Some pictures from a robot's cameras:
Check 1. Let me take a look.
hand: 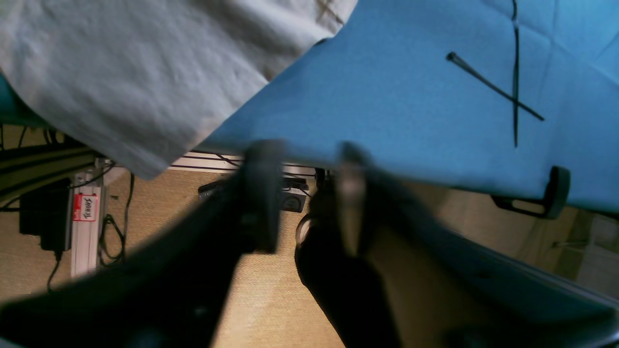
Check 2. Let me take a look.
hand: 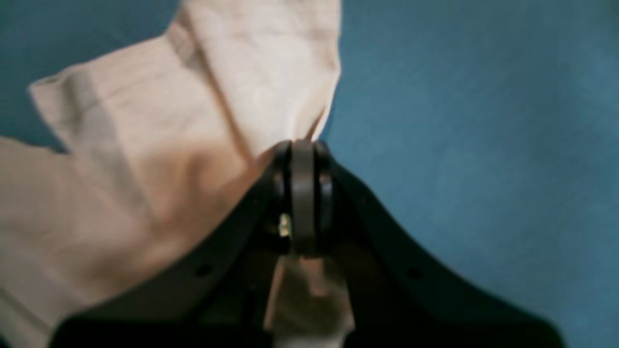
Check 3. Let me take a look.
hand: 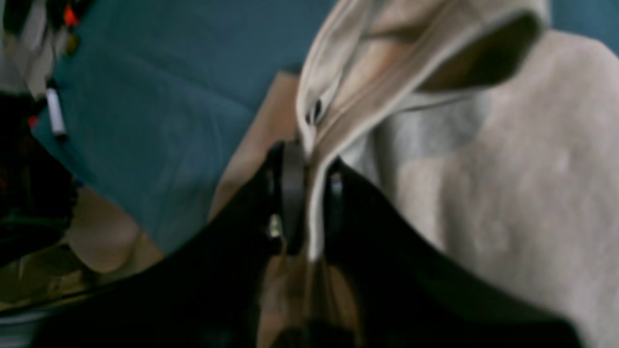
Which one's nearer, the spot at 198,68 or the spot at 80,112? spot at 198,68
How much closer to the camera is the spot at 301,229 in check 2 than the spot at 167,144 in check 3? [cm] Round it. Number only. 16
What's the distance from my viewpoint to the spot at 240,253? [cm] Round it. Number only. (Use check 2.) 6
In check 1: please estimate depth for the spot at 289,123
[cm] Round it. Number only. 19
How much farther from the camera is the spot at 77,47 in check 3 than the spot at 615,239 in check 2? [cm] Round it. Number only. 26
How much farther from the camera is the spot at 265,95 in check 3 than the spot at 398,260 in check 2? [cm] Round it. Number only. 14
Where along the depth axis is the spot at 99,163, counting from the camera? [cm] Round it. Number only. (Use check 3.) 30
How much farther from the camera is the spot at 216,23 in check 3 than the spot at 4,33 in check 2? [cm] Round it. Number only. 9
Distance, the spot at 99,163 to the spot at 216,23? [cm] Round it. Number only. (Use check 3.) 21
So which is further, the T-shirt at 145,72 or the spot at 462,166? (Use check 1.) spot at 462,166
